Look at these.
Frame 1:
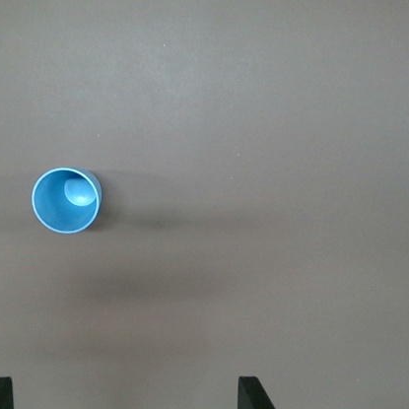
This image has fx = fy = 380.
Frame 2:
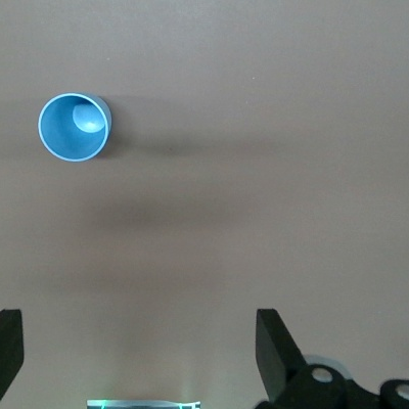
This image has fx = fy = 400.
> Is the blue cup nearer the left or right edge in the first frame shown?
left
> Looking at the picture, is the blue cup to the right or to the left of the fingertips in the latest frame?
left
